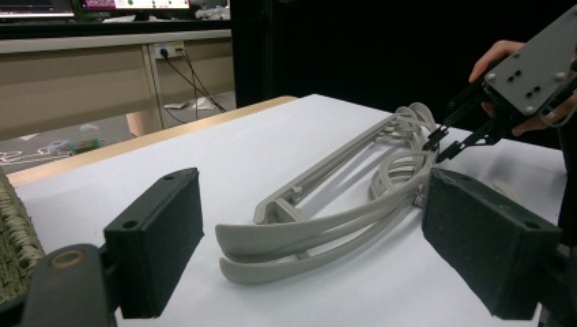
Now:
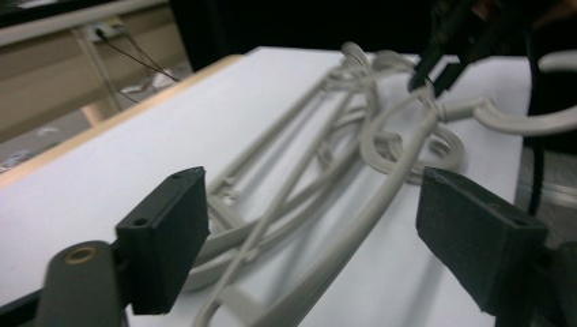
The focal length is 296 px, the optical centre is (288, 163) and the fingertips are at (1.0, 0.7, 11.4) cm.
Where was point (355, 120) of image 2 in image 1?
[406, 170]
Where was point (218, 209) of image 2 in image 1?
[285, 208]
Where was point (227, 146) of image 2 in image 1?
[284, 171]
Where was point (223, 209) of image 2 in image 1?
[290, 209]
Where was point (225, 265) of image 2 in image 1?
[289, 265]
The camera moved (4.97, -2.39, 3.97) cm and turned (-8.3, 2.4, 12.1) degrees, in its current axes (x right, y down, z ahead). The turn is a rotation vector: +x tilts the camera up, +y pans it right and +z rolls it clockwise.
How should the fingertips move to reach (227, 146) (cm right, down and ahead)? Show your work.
Same point in image 1: (284, 171)
Lens distortion: small
Corrected for the turn = (284, 171) rotated by (8.3, -2.4, -12.1) degrees = (269, 130)
Parallax in x = 269 − 227 = 42 px
Pixels from centre = 269 − 288 = -19 px
Depth = (focal length × move right − pixels from centre × move ahead) ÷ parallax = (296 × 4.97 − (-19) × 3.97) ÷ 42 = (1471.12 − (-75.43)) ÷ 42 = 1546.55 ÷ 42 = 36.8 cm
Right of the camera = (x − centre x) × depth ÷ focal length = (227 − 288) × 36.8 ÷ 296 = -7.6 cm
Down from the camera = (y − centre y) × depth ÷ focal length = (146 − 163) × 36.8 ÷ 296 = -2.1 cm
Offset = (right, down, depth) − fingertips = (-7.6, -2.1, 36.8) − (1.0, 0.7, 11.4) = (-8.6, -2.8, 25.4) cm
Between the fingers? no
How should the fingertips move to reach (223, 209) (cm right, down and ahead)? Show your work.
Same point in image 1: (290, 209)
Lens distortion: small
Corrected for the turn = (290, 209) rotated by (8.3, -2.4, -12.1) degrees = (283, 166)
Parallax in x = 283 − 223 = 60 px
Pixels from centre = 283 − 288 = -5 px
Depth = (focal length × move right − pixels from centre × move ahead) ÷ parallax = (296 × 4.97 − (-5) × 3.97) ÷ 60 = (1471.12 − (-19.85)) ÷ 60 = 1490.97 ÷ 60 = 24.8 cm
Right of the camera = (x − centre x) × depth ÷ focal length = (223 − 288) × 24.8 ÷ 296 = -5.4 cm
Down from the camera = (y − centre y) × depth ÷ focal length = (209 − 163) × 24.8 ÷ 296 = 3.9 cm
Offset = (right, down, depth) − fingertips = (-5.4, 3.9, 24.8) − (1.0, 0.7, 11.4) = (-6.4, 3.2, 13.4) cm
Between the fingers? no
